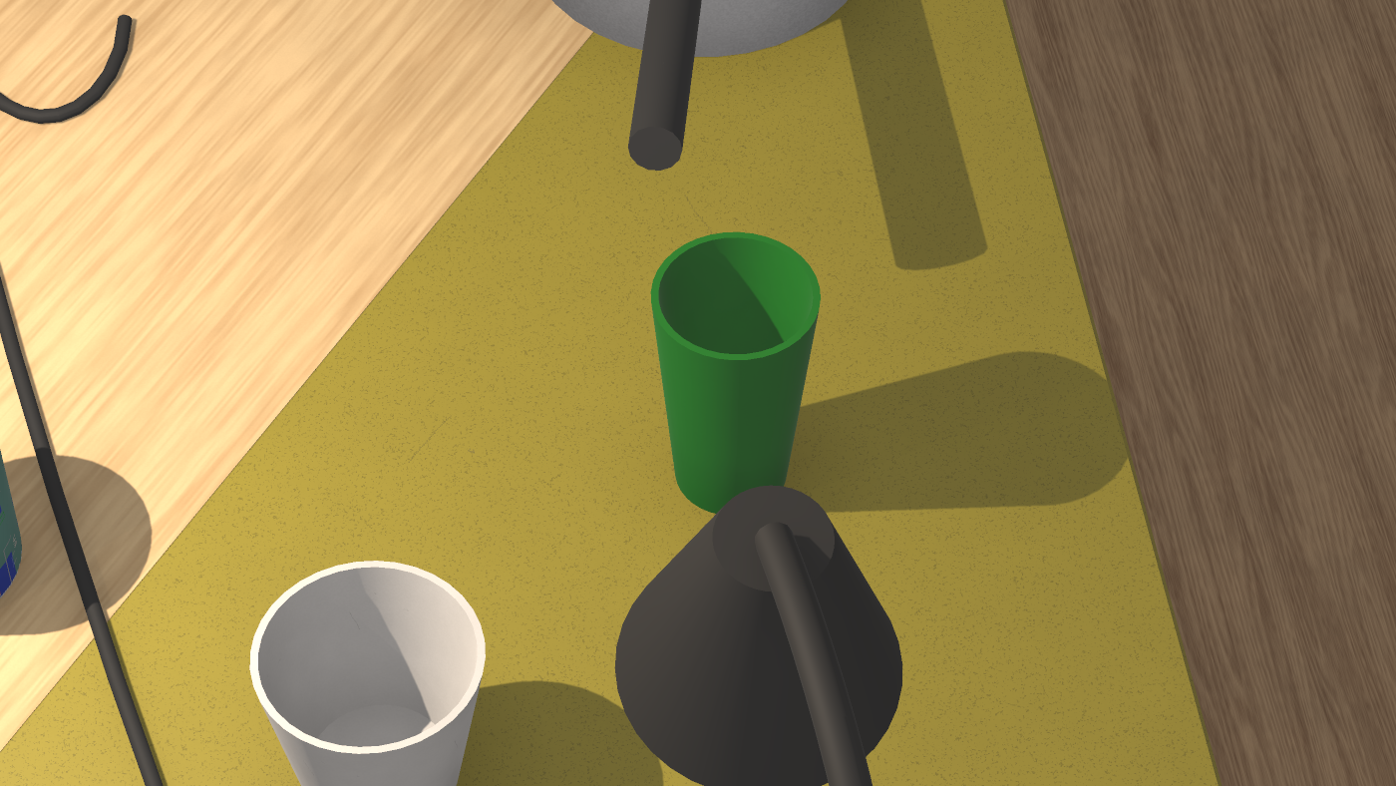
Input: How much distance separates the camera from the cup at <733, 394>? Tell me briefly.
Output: It's roughly 1.35 meters from the lens.
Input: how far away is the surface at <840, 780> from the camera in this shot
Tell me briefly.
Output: 1.05 meters, roughly.
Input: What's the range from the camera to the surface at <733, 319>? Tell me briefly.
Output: That's 1.40 meters.
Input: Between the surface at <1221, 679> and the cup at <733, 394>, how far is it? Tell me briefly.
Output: Around 1.22 meters, point to point.
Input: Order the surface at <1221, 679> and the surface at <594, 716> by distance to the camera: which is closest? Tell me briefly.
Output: Pretty sure it's the surface at <594, 716>.
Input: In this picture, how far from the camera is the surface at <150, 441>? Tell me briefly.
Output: Close to 1.44 meters.
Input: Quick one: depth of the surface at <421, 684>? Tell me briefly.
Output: Estimated at 1.34 meters.
